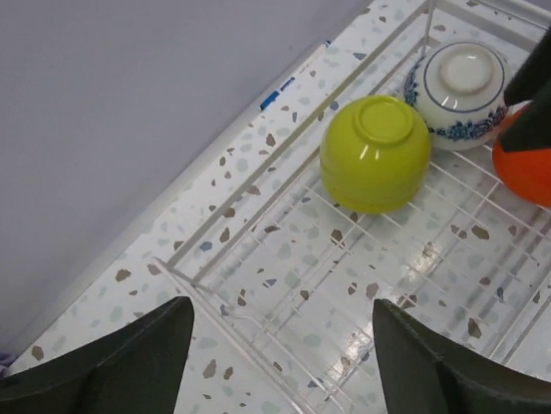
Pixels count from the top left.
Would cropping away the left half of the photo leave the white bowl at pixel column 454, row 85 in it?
yes
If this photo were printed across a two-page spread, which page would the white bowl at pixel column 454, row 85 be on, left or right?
right
